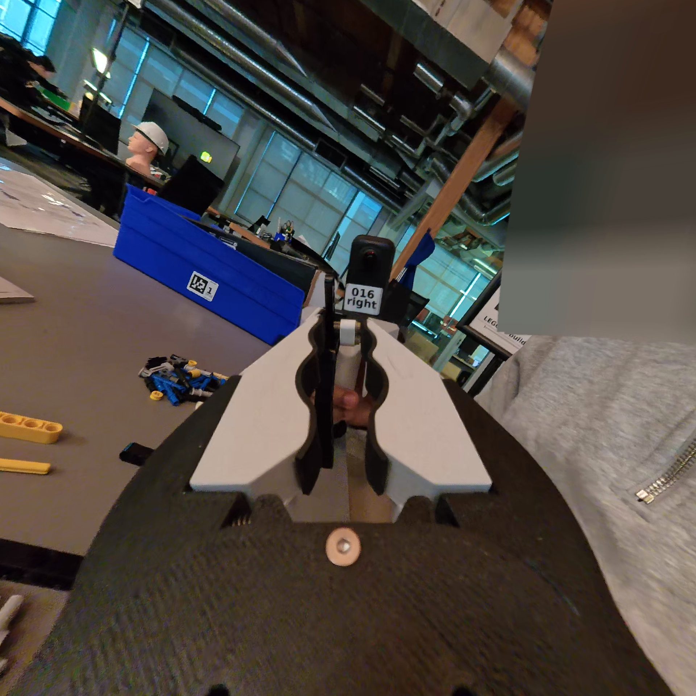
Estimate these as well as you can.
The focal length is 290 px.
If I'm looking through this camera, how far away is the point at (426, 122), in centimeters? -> 381.5 centimeters
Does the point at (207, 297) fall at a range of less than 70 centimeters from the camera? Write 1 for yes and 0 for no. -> 1
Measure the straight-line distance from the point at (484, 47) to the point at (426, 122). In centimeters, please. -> 201.0 centimeters
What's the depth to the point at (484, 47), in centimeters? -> 200.7 centimeters
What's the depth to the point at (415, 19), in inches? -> 79.8 inches
